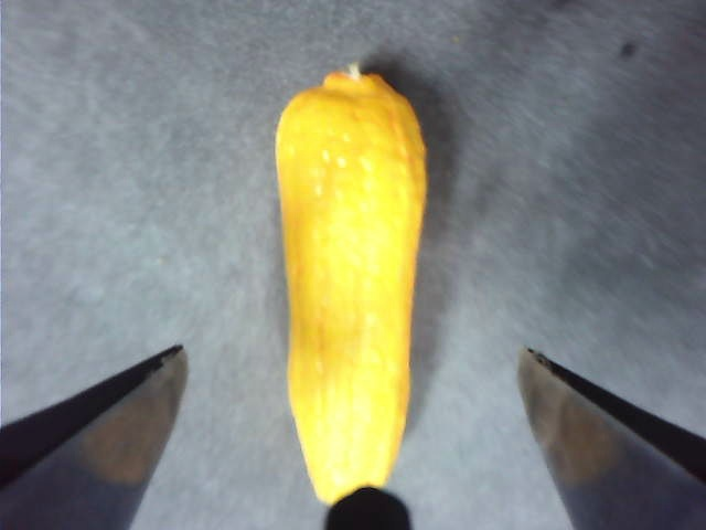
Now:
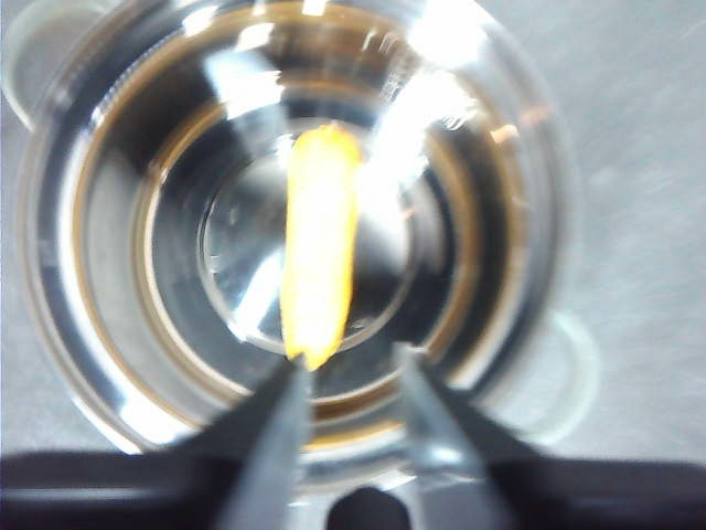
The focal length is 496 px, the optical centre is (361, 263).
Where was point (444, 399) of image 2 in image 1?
on the gripper
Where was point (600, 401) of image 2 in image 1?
out of view
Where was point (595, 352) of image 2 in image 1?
out of view
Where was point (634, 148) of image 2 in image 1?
out of view
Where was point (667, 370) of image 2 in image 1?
out of view
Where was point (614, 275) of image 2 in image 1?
out of view
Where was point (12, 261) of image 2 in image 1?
out of view
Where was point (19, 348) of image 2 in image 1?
out of view
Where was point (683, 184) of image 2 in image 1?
out of view
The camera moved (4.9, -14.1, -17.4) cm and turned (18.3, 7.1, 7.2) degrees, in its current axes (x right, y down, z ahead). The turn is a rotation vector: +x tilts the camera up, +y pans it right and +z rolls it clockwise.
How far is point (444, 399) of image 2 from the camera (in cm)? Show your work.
Match in image 1: it moves with the camera, so can't triangulate
Estimated depth ≈ 10.0 cm
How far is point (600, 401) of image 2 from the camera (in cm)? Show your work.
Match in image 1: out of view, so can't triangulate
Estimated depth ≈ 35.6 cm
